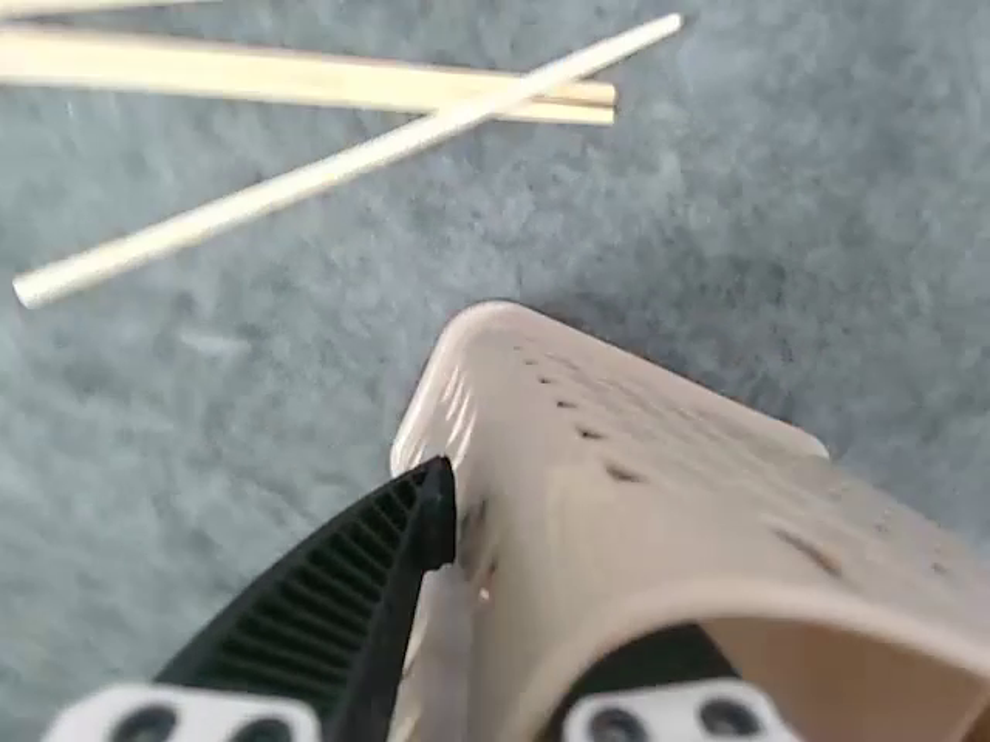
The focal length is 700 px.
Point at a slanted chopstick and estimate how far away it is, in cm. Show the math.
Pixel: (339, 163)
Edge pixels: (18, 296), (679, 29)
Span in pixels = √((679 − 18)² + (296 − 29)²) = 713 px
Real span ≈ 20.1 cm
Depth = focal length × real span / span in pixels = 700 × 20.1 / 713 = 19.7 cm
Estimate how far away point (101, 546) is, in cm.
21.4
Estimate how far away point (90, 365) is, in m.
0.201
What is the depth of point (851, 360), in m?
0.234
